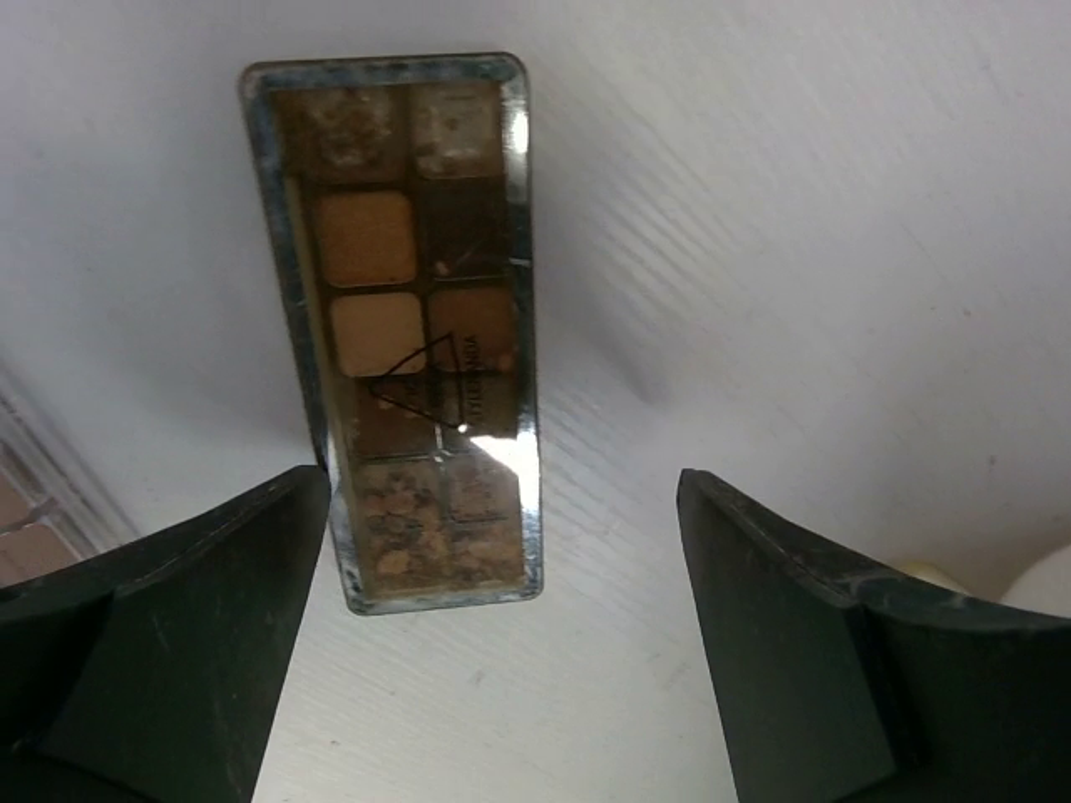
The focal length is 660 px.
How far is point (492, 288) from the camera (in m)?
0.141
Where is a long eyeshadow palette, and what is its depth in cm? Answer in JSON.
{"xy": [410, 335], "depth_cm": 14.4}
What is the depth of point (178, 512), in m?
0.165
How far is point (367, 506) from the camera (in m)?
0.161
